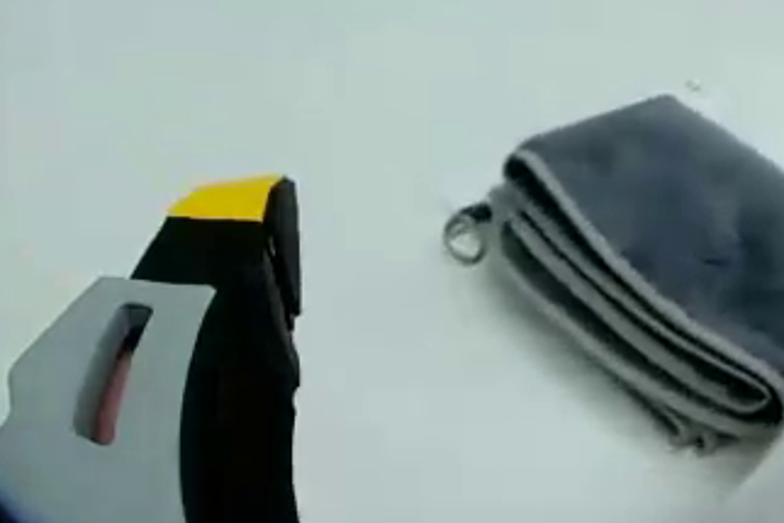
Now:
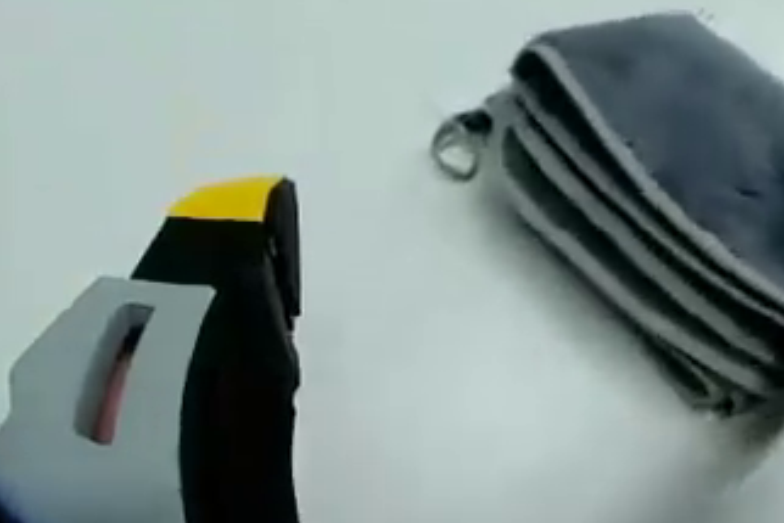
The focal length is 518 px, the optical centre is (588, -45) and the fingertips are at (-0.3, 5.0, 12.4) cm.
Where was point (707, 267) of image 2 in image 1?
[672, 331]
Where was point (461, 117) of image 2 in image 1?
[467, 210]
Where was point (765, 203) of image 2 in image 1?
[729, 269]
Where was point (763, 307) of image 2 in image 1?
[722, 364]
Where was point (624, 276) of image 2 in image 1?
[606, 339]
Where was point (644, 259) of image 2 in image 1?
[620, 325]
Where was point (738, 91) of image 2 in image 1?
[710, 168]
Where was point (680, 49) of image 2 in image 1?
[657, 136]
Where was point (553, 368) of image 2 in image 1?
[550, 420]
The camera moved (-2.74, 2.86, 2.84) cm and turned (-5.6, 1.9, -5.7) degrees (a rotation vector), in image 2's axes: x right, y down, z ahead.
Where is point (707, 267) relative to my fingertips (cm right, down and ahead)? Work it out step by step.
In image 1: (672, 331)
Lens distortion: too large to triangulate
Depth ≈ 15.0 cm
Right of the camera ≈ 4.1 cm
Down from the camera ≈ 10.7 cm
From the fingertips = (right, down, depth) − fingertips = (4.1, 10.7, 15.0) − (-0.3, 5.0, 12.4) = (4.4, 5.7, 2.6) cm
Between the fingers? no
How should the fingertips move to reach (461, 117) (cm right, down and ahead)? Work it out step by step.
In image 1: (467, 210)
Lens distortion: too large to triangulate
Depth ≈ 23.0 cm
Right of the camera ≈ -6.0 cm
Down from the camera ≈ 7.7 cm
From the fingertips = (right, down, depth) − fingertips = (-6.0, 7.7, 23.0) − (-0.3, 5.0, 12.4) = (-5.7, 2.7, 10.6) cm
Between the fingers? no
